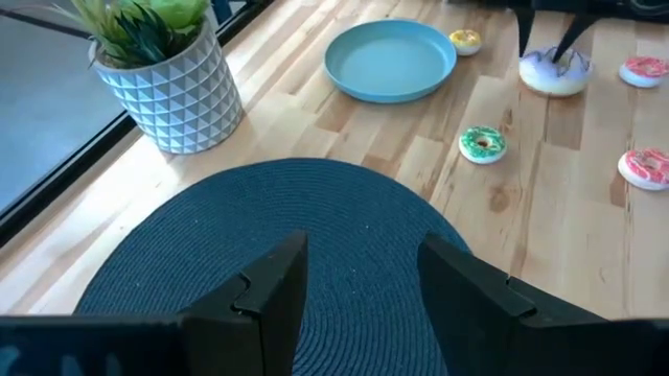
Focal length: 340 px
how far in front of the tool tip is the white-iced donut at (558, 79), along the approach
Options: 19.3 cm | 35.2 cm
35.2 cm

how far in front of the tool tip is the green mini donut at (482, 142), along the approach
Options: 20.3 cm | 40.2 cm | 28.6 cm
28.6 cm

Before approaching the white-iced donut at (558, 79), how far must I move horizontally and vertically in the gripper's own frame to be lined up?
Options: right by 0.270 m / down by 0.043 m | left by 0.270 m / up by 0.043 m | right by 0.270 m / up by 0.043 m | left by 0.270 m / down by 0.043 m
right by 0.270 m / up by 0.043 m

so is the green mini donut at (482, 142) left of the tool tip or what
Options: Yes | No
No

